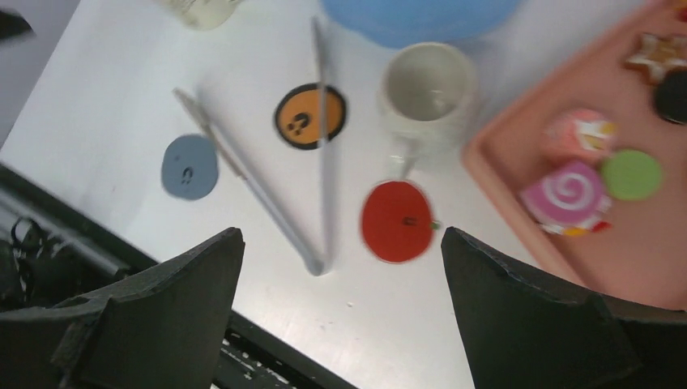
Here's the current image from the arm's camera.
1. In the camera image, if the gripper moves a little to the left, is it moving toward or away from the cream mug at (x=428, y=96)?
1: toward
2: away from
2
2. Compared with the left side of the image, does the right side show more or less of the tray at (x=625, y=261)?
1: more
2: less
1
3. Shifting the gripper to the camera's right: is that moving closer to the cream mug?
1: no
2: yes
2
